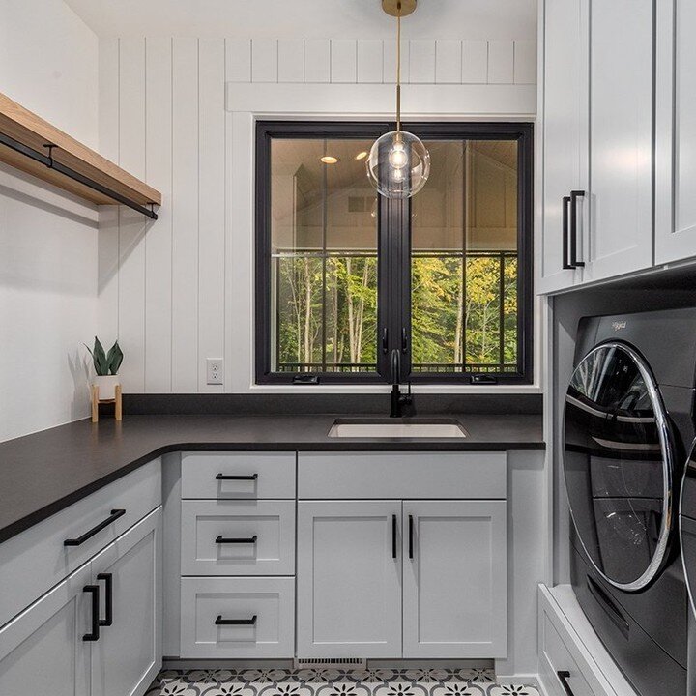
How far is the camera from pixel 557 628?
1.60 meters

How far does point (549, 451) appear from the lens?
1.76m

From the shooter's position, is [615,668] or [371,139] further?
[371,139]

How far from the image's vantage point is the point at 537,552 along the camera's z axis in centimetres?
184

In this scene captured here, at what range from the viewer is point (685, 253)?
935mm

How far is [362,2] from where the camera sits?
2.08 meters

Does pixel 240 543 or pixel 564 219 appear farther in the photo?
pixel 240 543

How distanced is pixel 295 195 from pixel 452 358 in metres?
1.02

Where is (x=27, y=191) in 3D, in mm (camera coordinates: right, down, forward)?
(-1110, -541, 1890)

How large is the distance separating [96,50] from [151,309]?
44.8 inches

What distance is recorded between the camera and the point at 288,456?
5.99 feet

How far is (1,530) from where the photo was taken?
40.6 inches

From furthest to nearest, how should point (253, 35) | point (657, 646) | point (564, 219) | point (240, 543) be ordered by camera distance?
point (253, 35), point (240, 543), point (564, 219), point (657, 646)

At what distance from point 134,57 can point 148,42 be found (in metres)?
0.09

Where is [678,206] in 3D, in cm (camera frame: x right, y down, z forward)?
(58, -25, 97)

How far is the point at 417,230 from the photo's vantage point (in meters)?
2.46

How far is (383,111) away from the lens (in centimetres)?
237

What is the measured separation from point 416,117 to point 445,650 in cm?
209

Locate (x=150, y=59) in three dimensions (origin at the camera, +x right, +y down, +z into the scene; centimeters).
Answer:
(-86, -125, 237)

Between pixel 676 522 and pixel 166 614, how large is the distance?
5.19 feet

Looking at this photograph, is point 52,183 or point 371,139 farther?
point 371,139

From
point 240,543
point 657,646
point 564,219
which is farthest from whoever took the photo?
point 240,543
